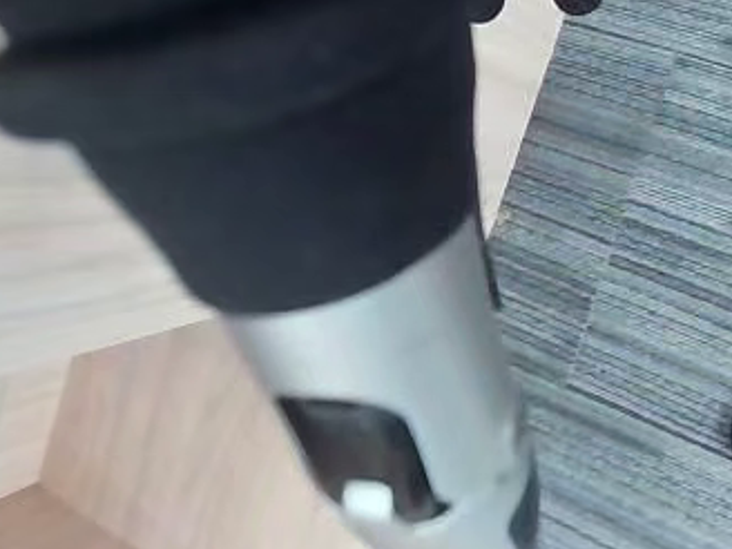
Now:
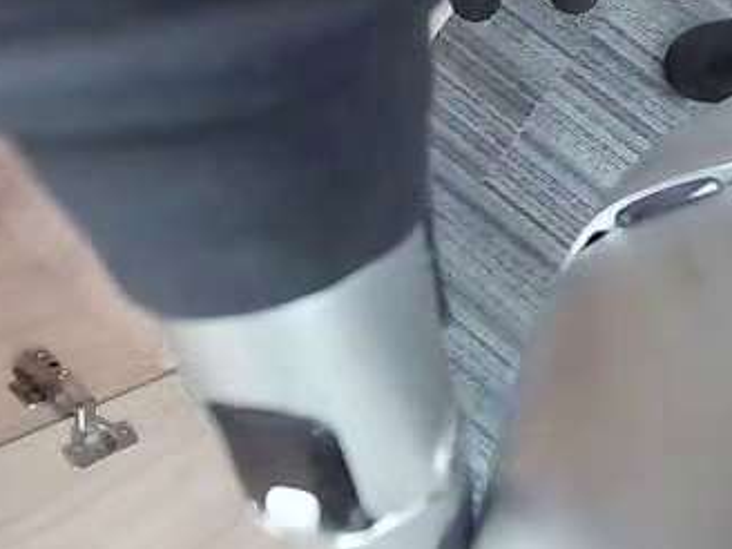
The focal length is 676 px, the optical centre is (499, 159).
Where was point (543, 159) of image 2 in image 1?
[616, 349]
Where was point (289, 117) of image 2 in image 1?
on the gripper
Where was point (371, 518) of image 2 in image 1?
on the gripper
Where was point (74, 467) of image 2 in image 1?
out of view
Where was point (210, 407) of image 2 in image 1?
on the gripper
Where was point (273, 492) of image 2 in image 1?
on the gripper
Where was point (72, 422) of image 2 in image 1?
out of view
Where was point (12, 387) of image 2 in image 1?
out of view
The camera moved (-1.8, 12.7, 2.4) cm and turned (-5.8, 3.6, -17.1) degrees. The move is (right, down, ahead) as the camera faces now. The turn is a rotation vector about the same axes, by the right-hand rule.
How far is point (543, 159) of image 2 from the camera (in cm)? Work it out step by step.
Same point in image 1: (616, 349)
Lens distortion: small
Corrected for the turn = (616, 349) rotated by (5.8, -3.6, 17.1) degrees = (522, 296)
Parallax in y = 296 - 159 = 137 px
Pixels from centre = 296 - 159 = 137 px
Depth = (focal length · move down - pixels from centre · move ahead) / parallax = (676 · 12.7 - 137 · 2.4) / 137 = (8585.2 - 328.8) / 137 = 8256.4 / 137 = 60.3 cm
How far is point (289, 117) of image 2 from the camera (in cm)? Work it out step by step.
Same point in image 1: it moves with the camera, so can't triangulate
Depth ≈ 5.0 cm
